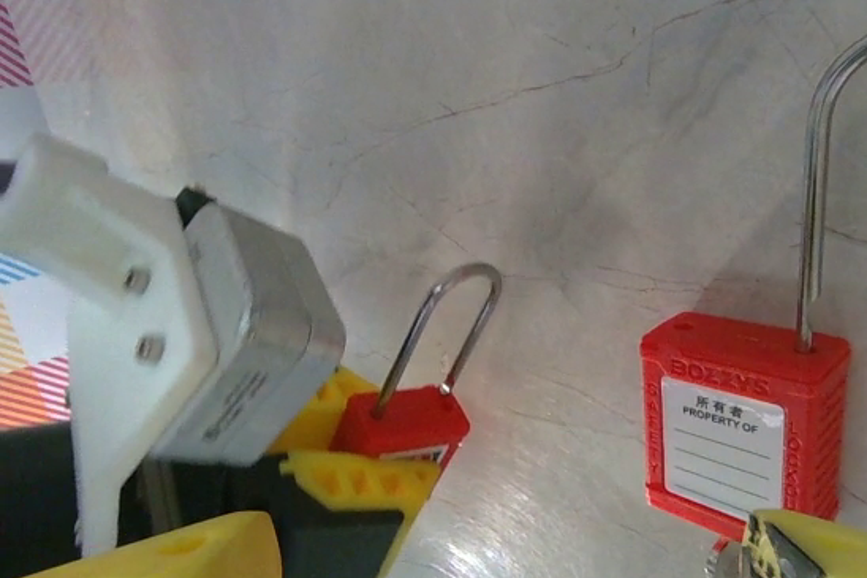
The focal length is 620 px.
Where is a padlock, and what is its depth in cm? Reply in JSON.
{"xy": [420, 425], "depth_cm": 20.3}
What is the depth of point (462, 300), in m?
0.212
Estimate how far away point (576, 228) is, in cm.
16.6
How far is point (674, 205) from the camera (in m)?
0.144
